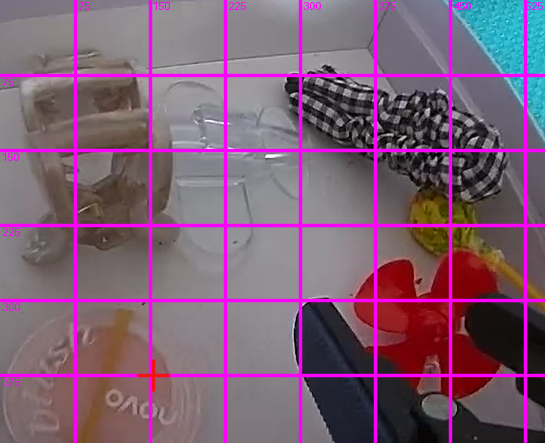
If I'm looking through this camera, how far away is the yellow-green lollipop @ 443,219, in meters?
approximately 0.182 m
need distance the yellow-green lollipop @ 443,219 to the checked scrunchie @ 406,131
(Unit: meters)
approximately 0.034 m
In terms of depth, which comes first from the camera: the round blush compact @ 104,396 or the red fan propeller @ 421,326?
the round blush compact
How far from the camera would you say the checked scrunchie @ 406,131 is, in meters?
approximately 0.182 m
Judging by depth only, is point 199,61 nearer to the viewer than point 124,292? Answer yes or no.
no
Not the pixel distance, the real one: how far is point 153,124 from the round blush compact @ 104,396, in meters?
approximately 0.074 m
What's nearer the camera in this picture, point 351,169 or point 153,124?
point 153,124
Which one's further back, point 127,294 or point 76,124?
point 127,294
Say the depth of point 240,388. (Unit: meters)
approximately 0.155 m
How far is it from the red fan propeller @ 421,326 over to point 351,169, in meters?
approximately 0.075 m
